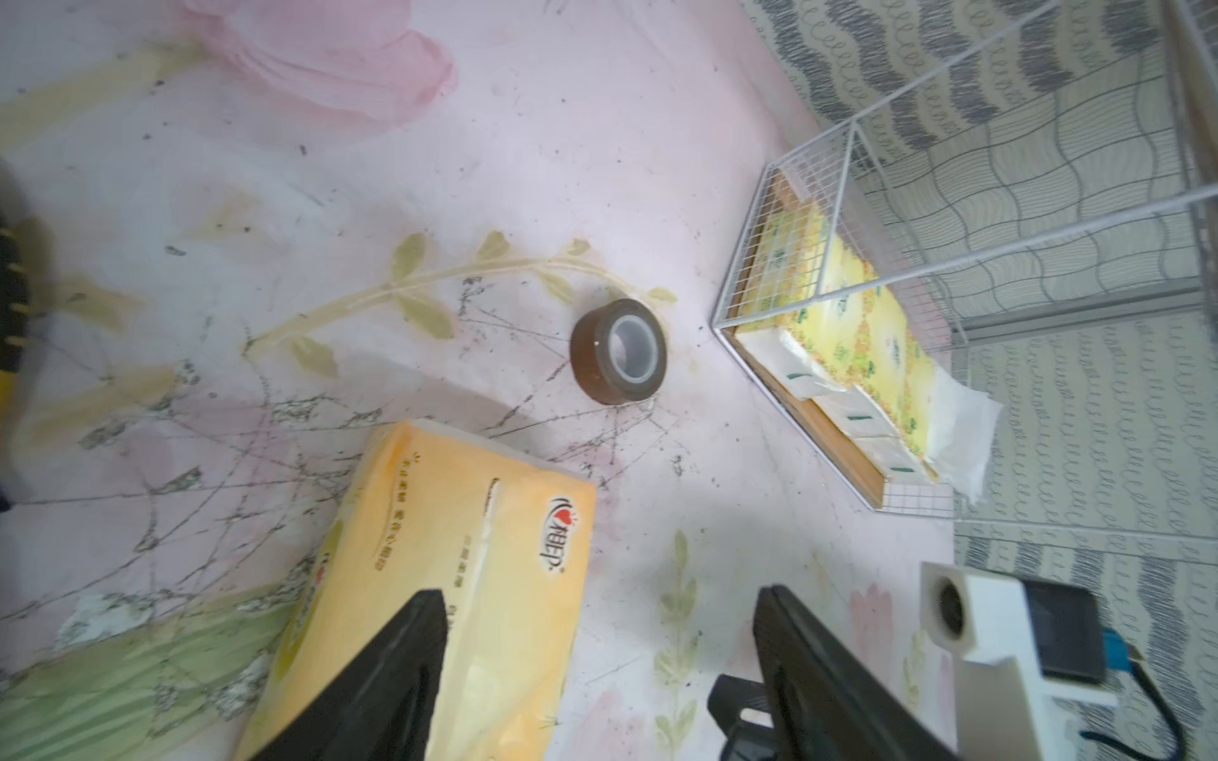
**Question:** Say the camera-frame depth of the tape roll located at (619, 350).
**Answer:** Around 24 cm.

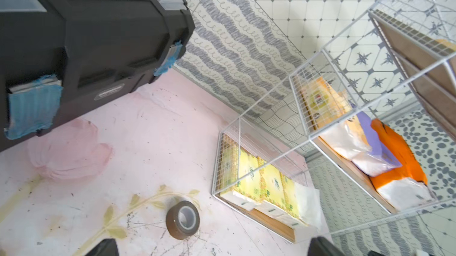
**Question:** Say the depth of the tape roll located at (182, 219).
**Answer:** Around 35 cm.

